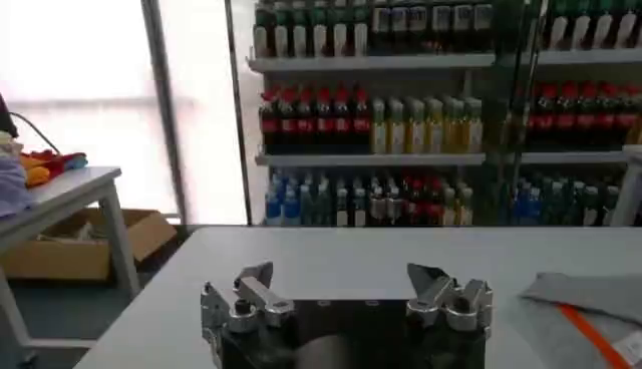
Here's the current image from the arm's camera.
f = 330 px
### Does pixel 144,235 lie farther from the camera than pixel 607,327?
Yes

### how far away is pixel 21,37 from the camera in this shot
I need it in m.
Roughly 1.87 m

### Depth to pixel 71,140, please. I need it in m.
Roughly 2.05 m

### nearer the camera? pixel 152,136 or pixel 567,37
Pixel 567,37

### How much distance separates the camera from pixel 41,144, in m?
Roughly 2.06 m

